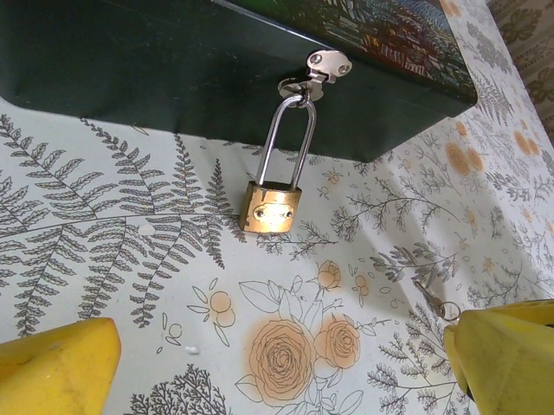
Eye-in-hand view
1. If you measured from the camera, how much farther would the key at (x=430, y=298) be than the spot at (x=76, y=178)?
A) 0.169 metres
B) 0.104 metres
B
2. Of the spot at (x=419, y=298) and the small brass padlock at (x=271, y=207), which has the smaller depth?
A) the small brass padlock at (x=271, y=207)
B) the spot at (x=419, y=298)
A
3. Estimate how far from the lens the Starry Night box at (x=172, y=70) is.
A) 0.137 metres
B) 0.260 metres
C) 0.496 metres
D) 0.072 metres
A
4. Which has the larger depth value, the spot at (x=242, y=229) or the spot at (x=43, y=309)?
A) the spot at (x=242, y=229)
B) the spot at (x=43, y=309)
A
